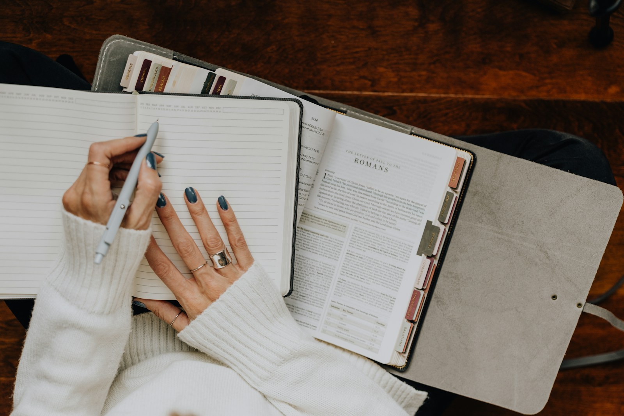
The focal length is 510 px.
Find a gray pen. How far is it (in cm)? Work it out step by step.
Location: (125, 196)
Endpoints: (96, 263), (156, 119)
Apparent size = sqrt((156 - 96)**2 + (263 - 119)**2) = 156 px
Real size ~ 13.1 cm
Distance from the camera = focal length * real size / apparent size = 510 * 13.1 / 156 = 42.8 cm
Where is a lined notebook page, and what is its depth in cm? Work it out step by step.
Location: (228, 171)
Endpoints: (211, 98), (284, 293)
Apparent size = sqrt((284 - 211)**2 + (293 - 98)**2) = 208 px
Real size ~ 20.0 cm
Distance from the camera = focal length * real size / apparent size = 510 * 20.0 / 208 = 49.0 cm
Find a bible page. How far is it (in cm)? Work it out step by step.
Location: (366, 234)
Endpoints: (338, 345), (390, 130)
Apparent size = sqrt((390 - 338)**2 + (345 - 130)**2) = 221 px
Real size ~ 23.6 cm
Distance from the camera = focal length * real size / apparent size = 510 * 23.6 / 221 = 54.5 cm
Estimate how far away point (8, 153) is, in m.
0.474
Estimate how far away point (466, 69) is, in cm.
72.7
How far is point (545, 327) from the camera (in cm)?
54.8
